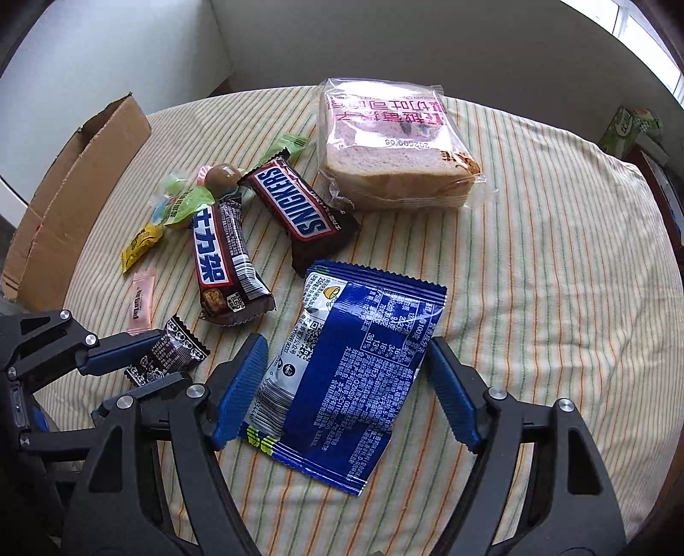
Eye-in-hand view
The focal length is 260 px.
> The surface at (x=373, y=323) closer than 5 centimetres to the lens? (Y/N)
N
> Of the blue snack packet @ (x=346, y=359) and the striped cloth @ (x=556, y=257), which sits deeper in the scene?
the striped cloth
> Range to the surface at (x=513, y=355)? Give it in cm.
11.0 centimetres
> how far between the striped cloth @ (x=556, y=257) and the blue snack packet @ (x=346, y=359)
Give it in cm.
14.6 centimetres
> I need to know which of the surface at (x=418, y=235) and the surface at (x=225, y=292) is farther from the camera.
the surface at (x=418, y=235)
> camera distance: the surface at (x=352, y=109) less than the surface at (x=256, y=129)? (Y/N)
Y
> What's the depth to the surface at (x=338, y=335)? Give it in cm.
10.3 centimetres
